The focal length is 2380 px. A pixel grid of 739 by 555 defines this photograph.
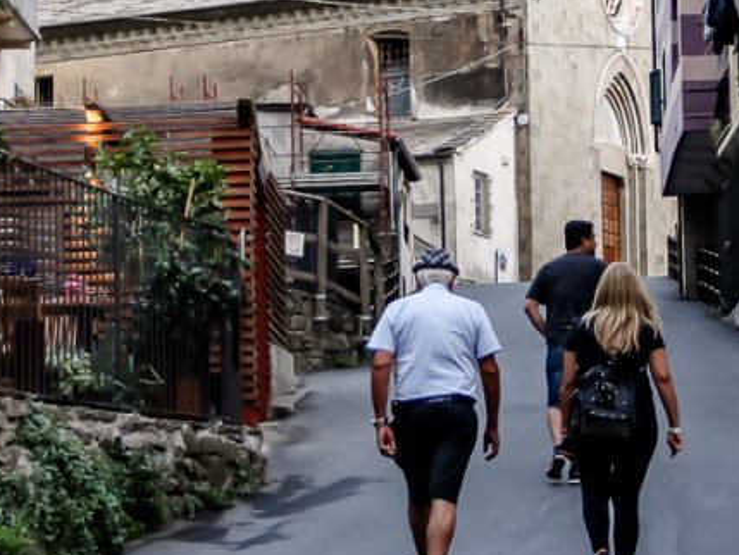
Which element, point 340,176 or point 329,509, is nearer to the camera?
point 329,509

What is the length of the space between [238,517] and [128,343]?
152 cm

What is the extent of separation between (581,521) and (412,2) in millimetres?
42498

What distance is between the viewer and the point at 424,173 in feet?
164

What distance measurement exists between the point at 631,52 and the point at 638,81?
1064 mm

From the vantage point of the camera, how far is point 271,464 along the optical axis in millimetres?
18859

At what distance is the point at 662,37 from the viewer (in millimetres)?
51863

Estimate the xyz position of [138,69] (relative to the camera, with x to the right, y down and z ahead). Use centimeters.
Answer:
(-575, -518, 5945)

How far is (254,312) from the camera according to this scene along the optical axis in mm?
21383

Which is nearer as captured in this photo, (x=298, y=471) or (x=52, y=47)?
(x=298, y=471)

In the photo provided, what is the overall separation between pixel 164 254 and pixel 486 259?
33835 mm

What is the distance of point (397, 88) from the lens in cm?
5612

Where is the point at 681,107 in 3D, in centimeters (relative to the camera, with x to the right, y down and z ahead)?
(558, -303, 4249)

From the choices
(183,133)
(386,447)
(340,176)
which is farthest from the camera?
(340,176)

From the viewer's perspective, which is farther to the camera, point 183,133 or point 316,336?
point 316,336

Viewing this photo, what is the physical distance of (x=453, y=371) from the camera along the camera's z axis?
1172 centimetres

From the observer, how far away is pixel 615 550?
458 inches

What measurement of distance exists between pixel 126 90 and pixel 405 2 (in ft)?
26.4

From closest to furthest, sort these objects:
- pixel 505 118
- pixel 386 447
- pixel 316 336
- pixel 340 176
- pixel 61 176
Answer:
pixel 386 447, pixel 61 176, pixel 316 336, pixel 340 176, pixel 505 118

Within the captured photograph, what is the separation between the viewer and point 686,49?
42.9 m

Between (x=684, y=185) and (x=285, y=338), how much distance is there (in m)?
20.3

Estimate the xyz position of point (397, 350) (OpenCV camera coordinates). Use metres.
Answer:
(0.14, 0.36, 11.91)

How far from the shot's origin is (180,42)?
58.4 meters
